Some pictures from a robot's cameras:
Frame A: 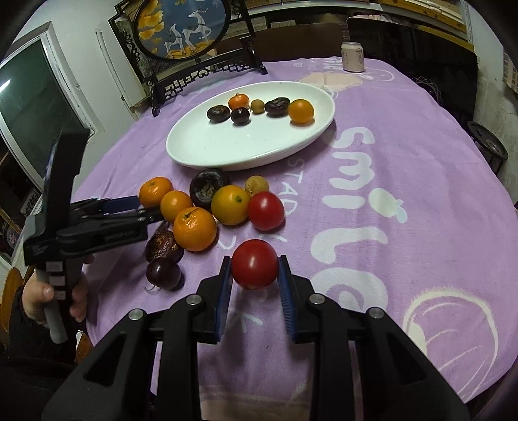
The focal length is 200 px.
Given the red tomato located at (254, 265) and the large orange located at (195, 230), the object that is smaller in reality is the red tomato.
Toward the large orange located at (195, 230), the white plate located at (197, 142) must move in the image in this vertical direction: down.
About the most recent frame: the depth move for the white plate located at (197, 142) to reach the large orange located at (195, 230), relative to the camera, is closer
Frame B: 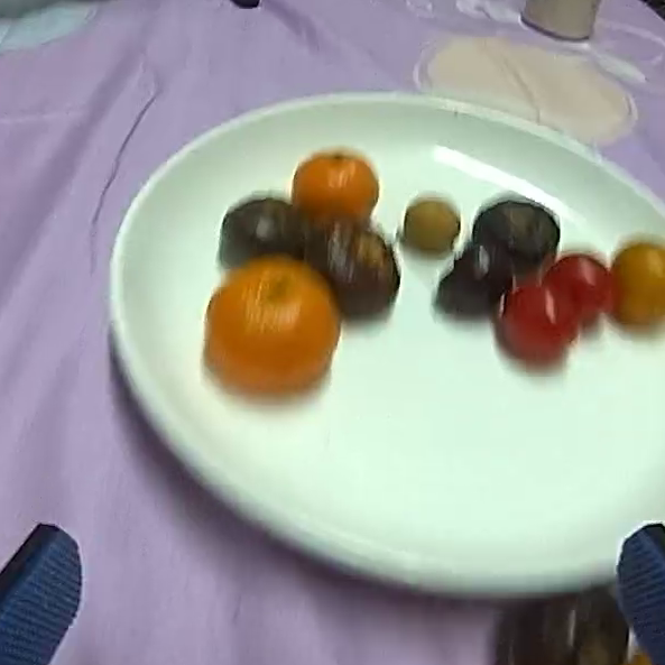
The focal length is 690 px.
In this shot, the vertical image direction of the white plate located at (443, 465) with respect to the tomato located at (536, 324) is down.
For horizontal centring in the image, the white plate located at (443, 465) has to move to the left.
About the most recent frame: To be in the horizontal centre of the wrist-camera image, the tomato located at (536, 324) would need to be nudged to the left.
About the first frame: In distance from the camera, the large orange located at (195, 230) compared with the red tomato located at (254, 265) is farther.
